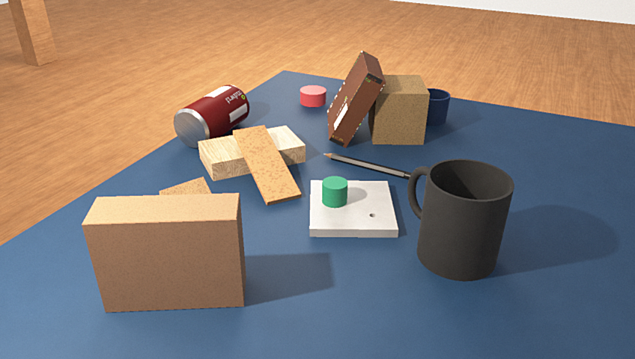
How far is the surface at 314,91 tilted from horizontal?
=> 2 deg
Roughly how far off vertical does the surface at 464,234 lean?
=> 0 deg
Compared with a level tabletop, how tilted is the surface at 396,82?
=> 0 deg
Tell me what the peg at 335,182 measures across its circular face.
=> 32 millimetres
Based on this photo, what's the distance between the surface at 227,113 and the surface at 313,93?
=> 197 millimetres
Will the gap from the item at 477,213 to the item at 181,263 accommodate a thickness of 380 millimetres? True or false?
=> false
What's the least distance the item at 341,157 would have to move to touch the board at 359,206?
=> 33 millimetres
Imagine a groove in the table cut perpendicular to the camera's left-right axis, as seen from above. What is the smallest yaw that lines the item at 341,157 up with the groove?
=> 62 deg
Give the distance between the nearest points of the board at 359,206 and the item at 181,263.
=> 97 millimetres
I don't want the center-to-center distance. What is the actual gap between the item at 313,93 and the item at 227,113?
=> 122 millimetres
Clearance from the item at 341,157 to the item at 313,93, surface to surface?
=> 195 millimetres
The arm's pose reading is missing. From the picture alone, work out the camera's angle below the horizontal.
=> 30 deg
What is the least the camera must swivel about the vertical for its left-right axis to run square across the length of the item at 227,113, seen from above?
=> 25 deg
